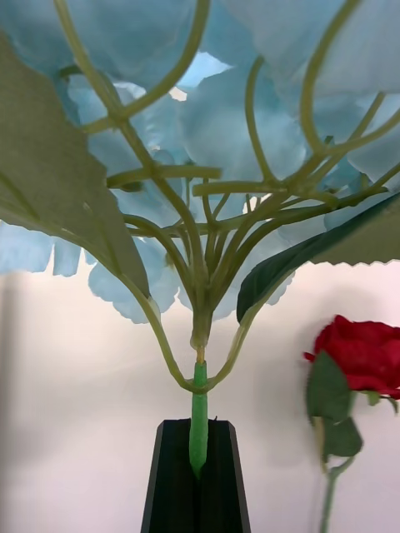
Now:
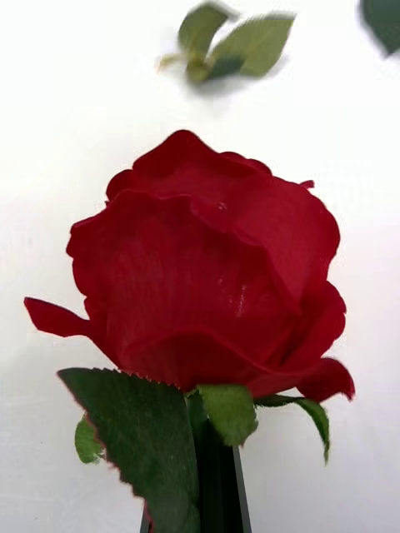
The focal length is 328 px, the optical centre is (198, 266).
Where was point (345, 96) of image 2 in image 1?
out of view
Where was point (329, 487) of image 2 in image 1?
out of view
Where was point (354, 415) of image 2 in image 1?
out of view
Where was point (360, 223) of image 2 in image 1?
out of view
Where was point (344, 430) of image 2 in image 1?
out of view
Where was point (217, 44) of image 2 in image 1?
out of view
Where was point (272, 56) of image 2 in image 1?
out of view
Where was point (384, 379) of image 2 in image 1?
out of view
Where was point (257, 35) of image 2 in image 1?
out of view
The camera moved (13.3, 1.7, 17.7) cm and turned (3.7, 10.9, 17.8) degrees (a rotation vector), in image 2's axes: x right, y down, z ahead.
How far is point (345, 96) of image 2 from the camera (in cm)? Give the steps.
Same point in image 1: out of view, so can't triangulate
Depth by eye ≈ 29.2 cm
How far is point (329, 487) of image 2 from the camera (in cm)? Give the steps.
Same point in image 1: out of view, so can't triangulate
Depth by eye ≈ 17.9 cm
